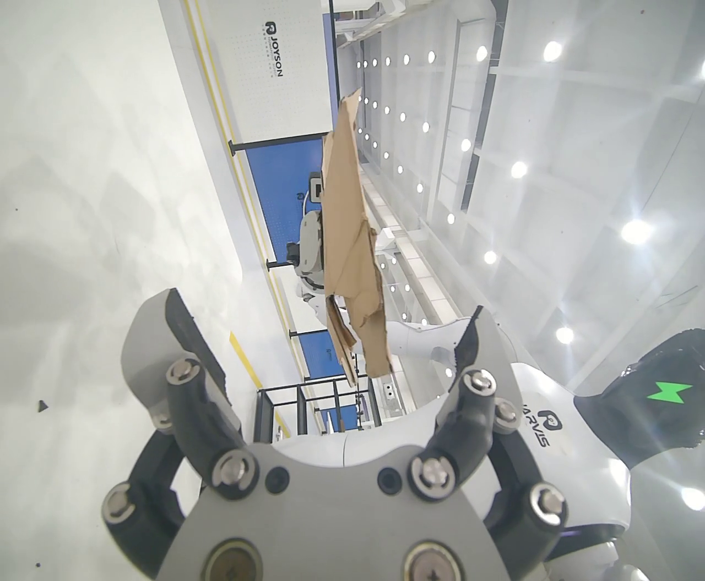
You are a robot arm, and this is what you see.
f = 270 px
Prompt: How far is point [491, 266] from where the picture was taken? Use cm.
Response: around 459 centimetres

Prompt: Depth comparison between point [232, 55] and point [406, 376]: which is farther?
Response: point [406, 376]

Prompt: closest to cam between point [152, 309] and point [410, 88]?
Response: point [152, 309]

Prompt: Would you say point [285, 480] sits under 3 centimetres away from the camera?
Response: nope

